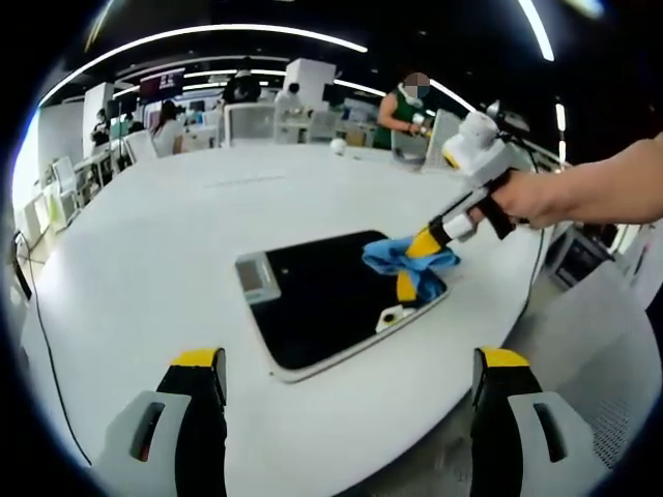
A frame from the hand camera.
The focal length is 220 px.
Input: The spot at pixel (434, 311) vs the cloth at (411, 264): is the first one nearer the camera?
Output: Yes.
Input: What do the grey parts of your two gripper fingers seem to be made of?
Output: Hard plastic
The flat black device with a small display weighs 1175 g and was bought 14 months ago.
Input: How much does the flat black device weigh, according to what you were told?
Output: It weighs 1175 g.
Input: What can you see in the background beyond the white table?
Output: People, chairs, ceiling lights
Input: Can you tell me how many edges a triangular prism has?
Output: Nine edges
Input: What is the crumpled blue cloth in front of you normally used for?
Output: It is normally used for wiping and cleaning surfaces.
